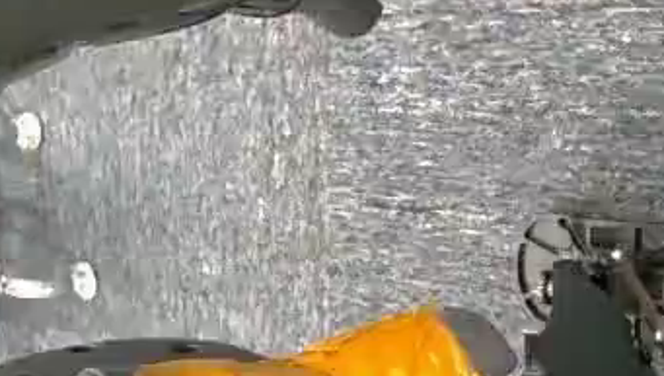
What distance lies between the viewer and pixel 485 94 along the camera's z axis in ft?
2.306

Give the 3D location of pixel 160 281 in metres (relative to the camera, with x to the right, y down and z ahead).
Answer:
(-0.189, 0.108, 1.006)

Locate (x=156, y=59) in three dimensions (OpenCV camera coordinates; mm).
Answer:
(-185, -140, 968)

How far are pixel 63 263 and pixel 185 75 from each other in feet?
1.094

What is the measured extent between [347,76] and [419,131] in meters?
0.094

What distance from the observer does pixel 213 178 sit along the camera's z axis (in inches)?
36.70

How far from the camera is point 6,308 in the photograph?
1.207 m

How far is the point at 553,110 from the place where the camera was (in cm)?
66.2

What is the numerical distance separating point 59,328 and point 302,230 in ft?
1.460

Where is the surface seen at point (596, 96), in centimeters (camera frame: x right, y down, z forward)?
(20.9, -7.3, 63.7)

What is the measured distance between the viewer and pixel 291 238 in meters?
0.869

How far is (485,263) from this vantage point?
2.368ft

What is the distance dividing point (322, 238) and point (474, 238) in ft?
0.577

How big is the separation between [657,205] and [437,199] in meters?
0.205

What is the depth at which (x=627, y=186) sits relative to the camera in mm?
627

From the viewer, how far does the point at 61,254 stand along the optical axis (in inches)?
44.18

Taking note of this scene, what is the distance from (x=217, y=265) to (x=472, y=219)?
13.13 inches

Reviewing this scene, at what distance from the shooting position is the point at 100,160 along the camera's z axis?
1.051m
